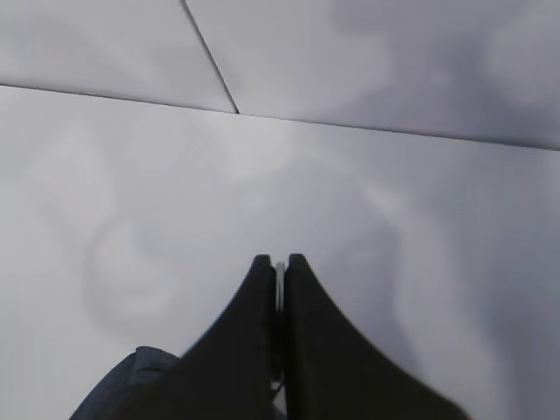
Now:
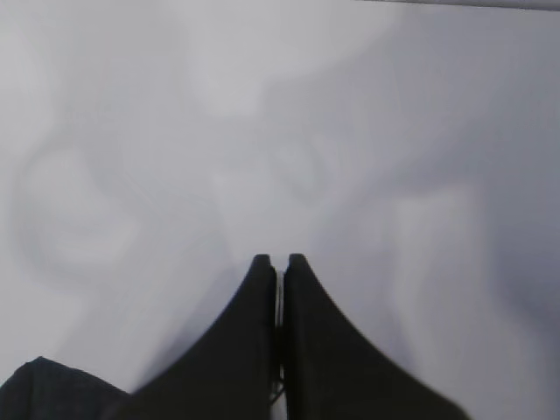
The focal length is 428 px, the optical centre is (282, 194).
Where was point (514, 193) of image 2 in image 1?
[471, 282]
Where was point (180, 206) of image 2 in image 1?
[209, 286]
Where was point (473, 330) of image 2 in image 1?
[443, 392]
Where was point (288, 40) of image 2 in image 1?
[296, 156]
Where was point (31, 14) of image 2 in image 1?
[90, 126]
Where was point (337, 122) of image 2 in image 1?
[335, 221]
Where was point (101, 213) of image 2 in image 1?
[143, 291]
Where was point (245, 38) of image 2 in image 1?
[263, 152]
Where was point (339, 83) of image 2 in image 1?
[336, 191]
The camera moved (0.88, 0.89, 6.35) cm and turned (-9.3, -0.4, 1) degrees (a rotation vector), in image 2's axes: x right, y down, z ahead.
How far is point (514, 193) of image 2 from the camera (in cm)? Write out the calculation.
Same point in image 1: (471, 282)
Lens distortion: small
Without the rotation = (471, 282) rotated by (9.3, 0.4, -1) degrees = (472, 208)
Parallax in x = 472 - 514 = -42 px
Pixels from centre = 472 - 282 = 190 px
Depth = (focal length * move right - pixels from centre * move ahead) / parallax = (428 * 0.88 - 190 * 6.35) / (-42) = (376.64 - 1206.5) / (-42) = -829.86 / (-42) = 19.8 cm
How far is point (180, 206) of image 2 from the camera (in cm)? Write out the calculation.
Same point in image 1: (209, 286)
Lens distortion: small
Without the rotation = (209, 286) rotated by (9.3, 0.4, -1) degrees = (215, 216)
Parallax in x = 215 - 180 = 35 px
Pixels from centre = 215 - 282 = -67 px
Depth = (focal length * move right - pixels from centre * move ahead) / parallax = (428 * 0.88 - (-67) * 6.35) / 35 = (376.64 - (-425.45)) / 35 = 802.09 / 35 = 22.9 cm
